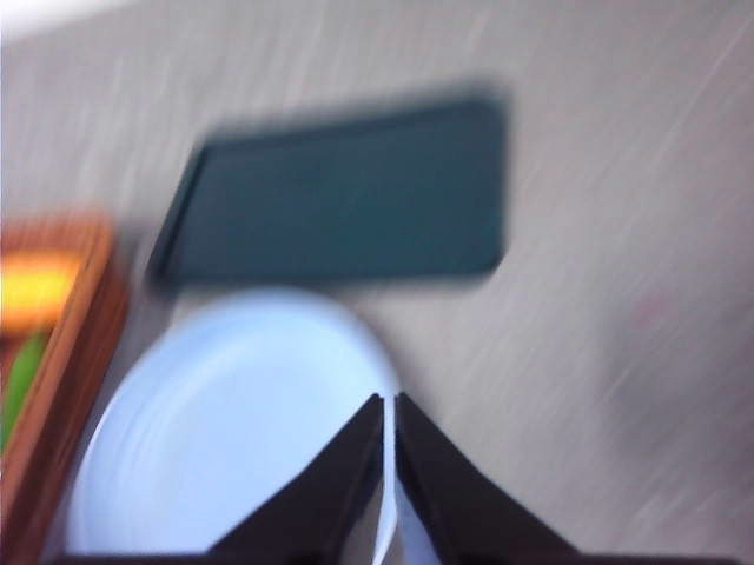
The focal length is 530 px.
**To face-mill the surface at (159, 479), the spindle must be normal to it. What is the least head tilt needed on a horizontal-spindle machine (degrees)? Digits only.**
89

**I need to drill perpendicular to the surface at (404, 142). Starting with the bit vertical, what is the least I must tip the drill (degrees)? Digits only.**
1

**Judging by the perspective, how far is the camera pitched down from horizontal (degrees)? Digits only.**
54

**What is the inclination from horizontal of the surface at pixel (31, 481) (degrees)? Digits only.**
57

